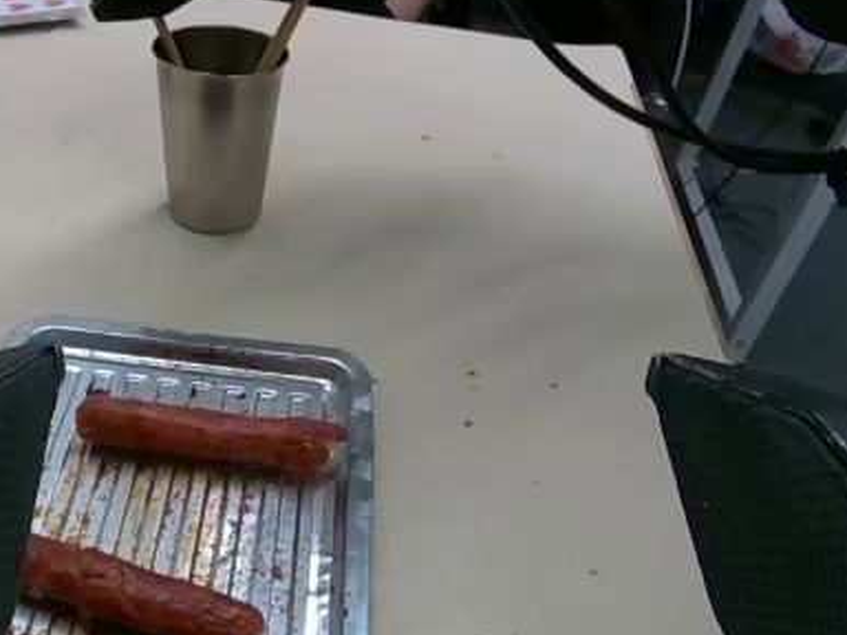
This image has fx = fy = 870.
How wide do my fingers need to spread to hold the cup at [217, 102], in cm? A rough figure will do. 5 cm.
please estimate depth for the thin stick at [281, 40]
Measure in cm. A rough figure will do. 40 cm.
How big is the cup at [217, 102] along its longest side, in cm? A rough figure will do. 11 cm.
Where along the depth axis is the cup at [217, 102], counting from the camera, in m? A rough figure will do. 0.40 m.
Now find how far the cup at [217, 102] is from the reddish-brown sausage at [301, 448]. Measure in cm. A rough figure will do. 18 cm.
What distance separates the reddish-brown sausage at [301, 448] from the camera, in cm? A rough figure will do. 32 cm.
